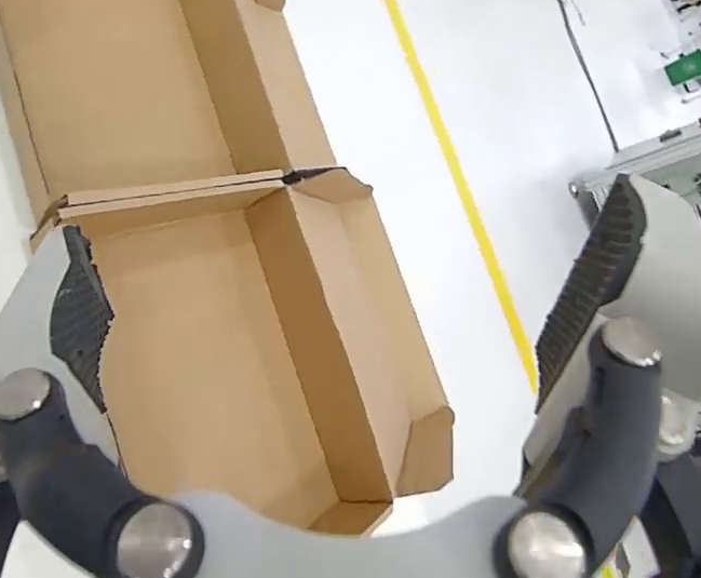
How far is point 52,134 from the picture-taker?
0.417 meters

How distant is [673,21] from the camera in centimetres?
580.5

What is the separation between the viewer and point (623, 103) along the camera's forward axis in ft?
13.184

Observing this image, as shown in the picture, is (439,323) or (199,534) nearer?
(199,534)

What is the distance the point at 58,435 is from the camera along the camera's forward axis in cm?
7.8

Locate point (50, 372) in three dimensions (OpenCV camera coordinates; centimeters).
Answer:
(-4.9, 1.3, 8.8)

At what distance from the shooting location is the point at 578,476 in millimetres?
71

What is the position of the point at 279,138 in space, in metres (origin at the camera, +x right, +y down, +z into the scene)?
(-0.078, -0.149, 0.511)

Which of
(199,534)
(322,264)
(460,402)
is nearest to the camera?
(199,534)

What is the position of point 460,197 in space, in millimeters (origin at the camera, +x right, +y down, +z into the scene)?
(433, -370, 2125)

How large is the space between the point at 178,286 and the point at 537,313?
6.829 ft

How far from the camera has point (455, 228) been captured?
204.3cm

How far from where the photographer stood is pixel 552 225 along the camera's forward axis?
8.631 feet

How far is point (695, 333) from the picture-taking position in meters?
0.086

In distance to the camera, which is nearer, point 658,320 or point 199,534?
point 199,534

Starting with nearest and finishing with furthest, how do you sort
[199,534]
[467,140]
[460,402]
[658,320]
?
1. [199,534]
2. [658,320]
3. [460,402]
4. [467,140]

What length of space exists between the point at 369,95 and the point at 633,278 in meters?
1.925

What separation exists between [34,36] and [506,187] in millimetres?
2237

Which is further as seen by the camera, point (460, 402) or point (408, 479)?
point (460, 402)

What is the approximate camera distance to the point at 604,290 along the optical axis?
90 millimetres

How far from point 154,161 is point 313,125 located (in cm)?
27.3

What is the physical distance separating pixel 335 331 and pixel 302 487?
14.6 cm

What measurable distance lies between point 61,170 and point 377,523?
0.400 m
